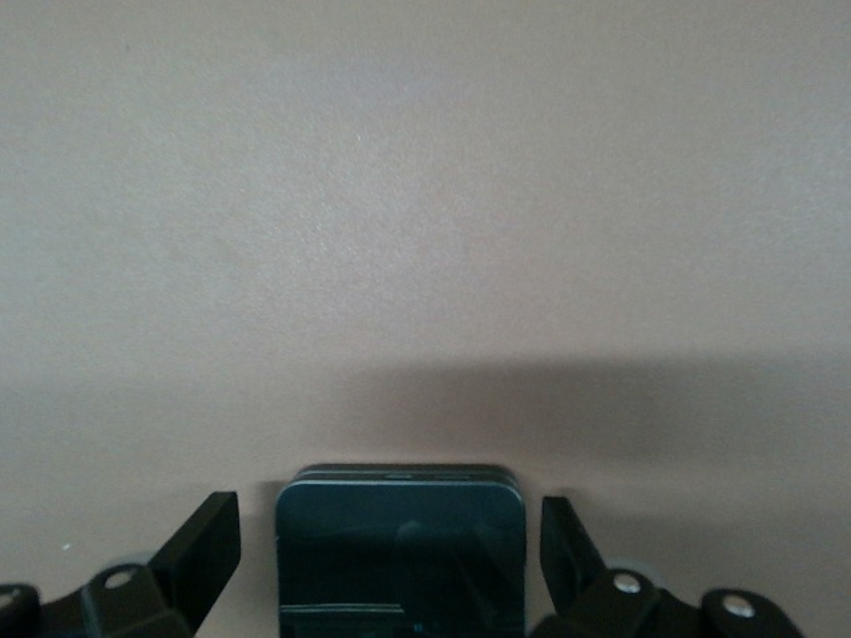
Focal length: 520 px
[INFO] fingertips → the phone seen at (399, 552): 0.8 in
